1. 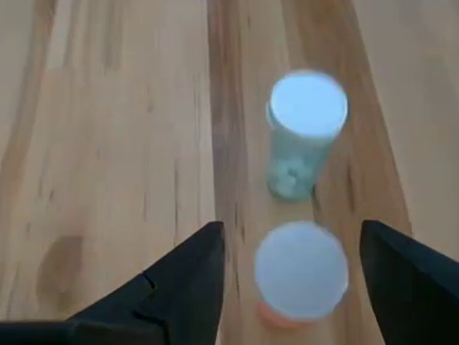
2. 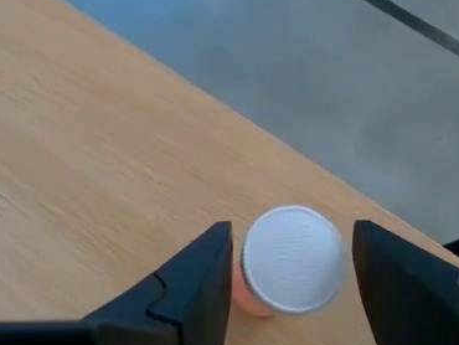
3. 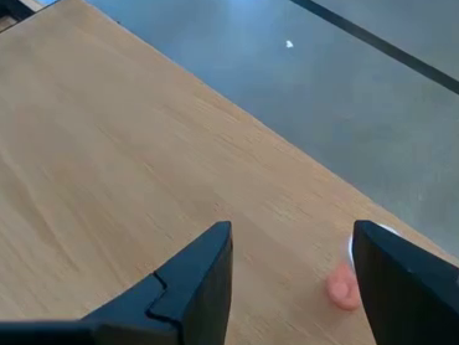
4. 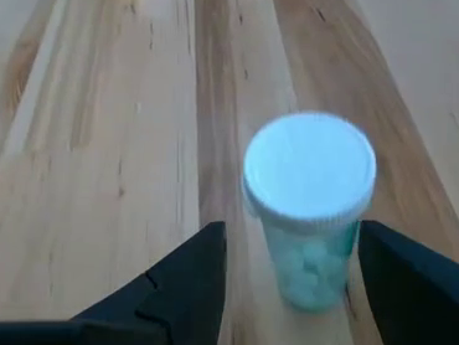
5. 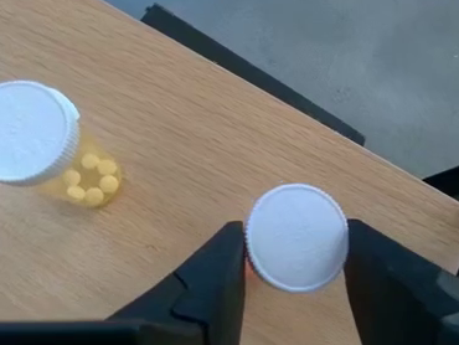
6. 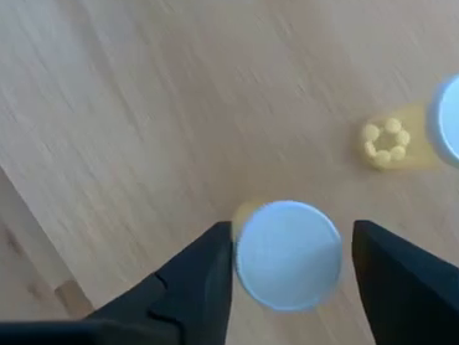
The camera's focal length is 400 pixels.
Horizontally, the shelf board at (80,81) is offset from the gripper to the left.
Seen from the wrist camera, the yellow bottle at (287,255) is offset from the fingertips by 0.4 centimetres to the left.
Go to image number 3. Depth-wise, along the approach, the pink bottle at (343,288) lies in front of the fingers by 9.4 centimetres.
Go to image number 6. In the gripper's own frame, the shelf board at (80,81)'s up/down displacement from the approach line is 3.4 centimetres up.
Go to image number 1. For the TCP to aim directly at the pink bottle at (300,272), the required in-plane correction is 0.0 centimetres to the right and 0.9 centimetres down.
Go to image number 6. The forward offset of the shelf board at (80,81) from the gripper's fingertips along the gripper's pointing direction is 5.6 centimetres.
